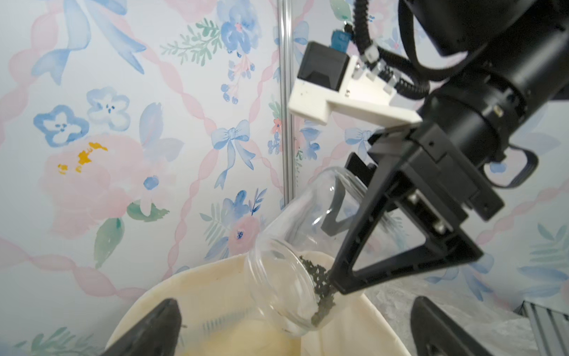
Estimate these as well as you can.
Is point 350,6 at less than 120 centimeters from the camera?
=> Yep
For this image, determine the depth of point 34,268. Answer in cm.
=> 39.3
Which is nearest the camera out of point 33,263 and point 487,150?
=> point 487,150
